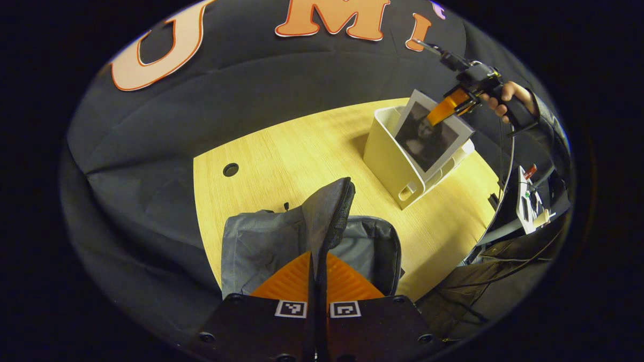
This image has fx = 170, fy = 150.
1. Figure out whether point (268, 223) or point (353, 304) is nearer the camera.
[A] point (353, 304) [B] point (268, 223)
A
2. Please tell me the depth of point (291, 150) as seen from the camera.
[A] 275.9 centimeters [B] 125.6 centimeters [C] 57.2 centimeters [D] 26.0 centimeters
C
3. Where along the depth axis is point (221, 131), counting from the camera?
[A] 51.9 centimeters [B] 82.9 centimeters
A
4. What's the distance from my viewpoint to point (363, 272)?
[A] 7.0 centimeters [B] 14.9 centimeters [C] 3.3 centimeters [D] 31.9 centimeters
D
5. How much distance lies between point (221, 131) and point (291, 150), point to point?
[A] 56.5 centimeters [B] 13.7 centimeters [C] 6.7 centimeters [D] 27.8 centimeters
D
